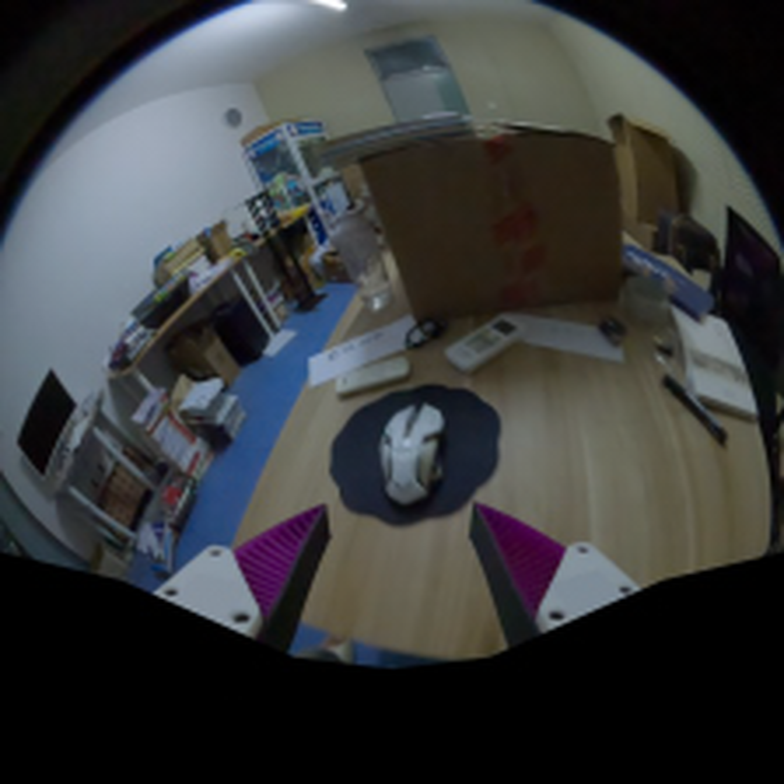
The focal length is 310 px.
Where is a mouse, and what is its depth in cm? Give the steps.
Location: (411, 435)
Edges: (383, 453), (435, 453)
Apparent span = 435 − 383 = 52 px
Real span ≈ 5.5 cm
Depth = focal length × real span / apparent span = 310 × 5.5 / 52 = 32.8 cm
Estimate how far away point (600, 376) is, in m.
0.35
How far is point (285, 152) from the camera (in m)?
2.29
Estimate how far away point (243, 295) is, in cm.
203.1
